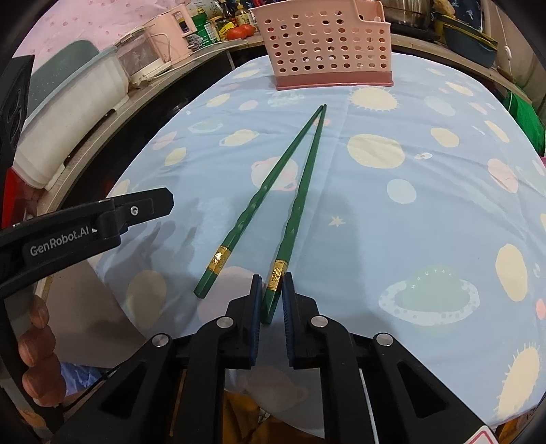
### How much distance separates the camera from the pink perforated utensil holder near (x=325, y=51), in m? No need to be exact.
about 0.21 metres

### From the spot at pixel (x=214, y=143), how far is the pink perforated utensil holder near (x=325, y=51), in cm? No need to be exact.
about 20 centimetres

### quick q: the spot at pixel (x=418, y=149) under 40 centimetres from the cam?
yep

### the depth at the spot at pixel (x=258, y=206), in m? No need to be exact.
about 0.16 metres

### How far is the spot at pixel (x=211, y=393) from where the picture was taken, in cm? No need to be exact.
about 4 centimetres

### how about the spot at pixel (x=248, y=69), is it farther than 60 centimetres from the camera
nope

